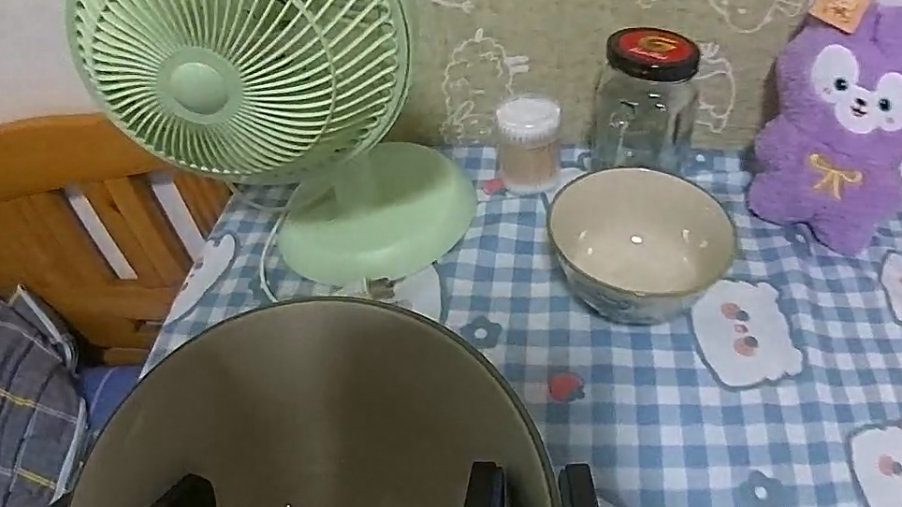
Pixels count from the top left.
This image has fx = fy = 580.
Sliding the purple plush straight sideways in the image until it meets the green fan, which direction would it travel: left or right?
(a) left
(b) right
a
Name the side of the purple plush where the green fan isn't, left or right.
(a) left
(b) right
b
If the hand sits mid-frame, which side of it, right or left, has more room to spare because of the large grey-green bowl at (307, 424)?
(a) left
(b) right
b
If a curtain were drawn across the photo starting from the right edge, would the large grey-green bowl at (307, 424) be hidden before the centre is?
(a) yes
(b) no
b
